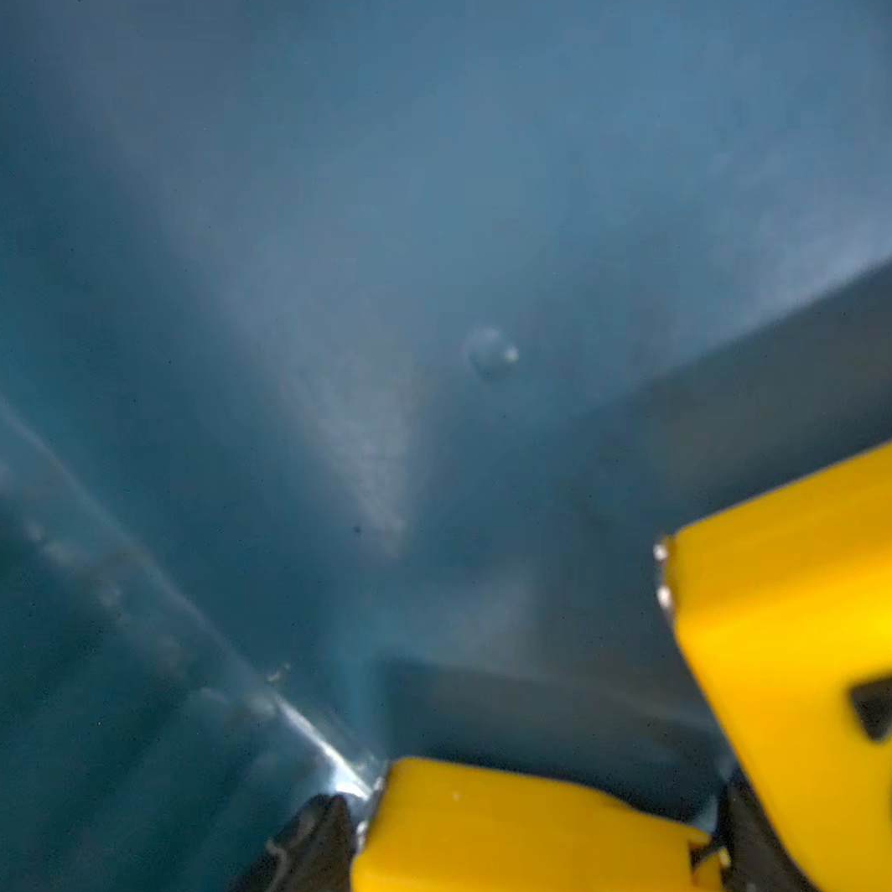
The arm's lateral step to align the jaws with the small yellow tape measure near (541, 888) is 0.004 meters to the right.
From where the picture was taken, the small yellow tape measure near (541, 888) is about 0.075 meters away.
